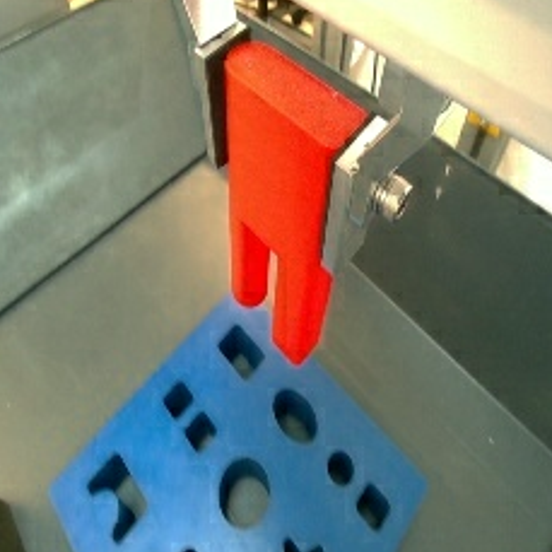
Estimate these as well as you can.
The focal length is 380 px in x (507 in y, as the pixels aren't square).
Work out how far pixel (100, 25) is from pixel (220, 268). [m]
Best guess: 0.281 m.

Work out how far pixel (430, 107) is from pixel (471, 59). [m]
Best guess: 0.028 m.

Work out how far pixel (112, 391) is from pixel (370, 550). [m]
Best guess: 0.284 m.

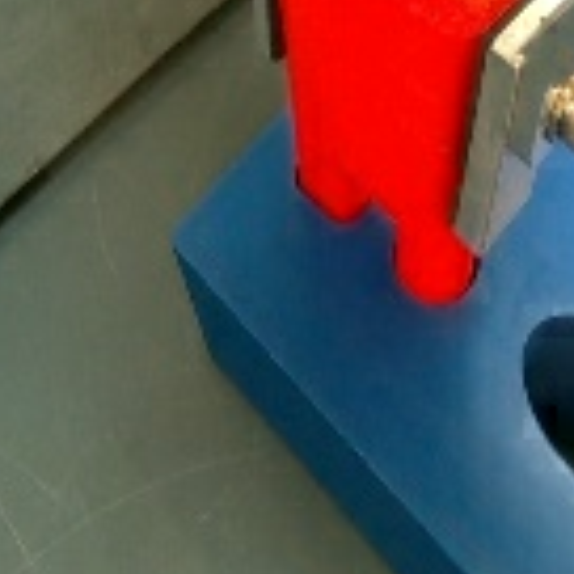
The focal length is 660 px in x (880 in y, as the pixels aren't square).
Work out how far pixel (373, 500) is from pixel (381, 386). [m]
Best guess: 0.023 m.

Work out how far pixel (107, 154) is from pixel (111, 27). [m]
Best guess: 0.040 m.

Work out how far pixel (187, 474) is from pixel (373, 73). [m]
Best guess: 0.126 m.

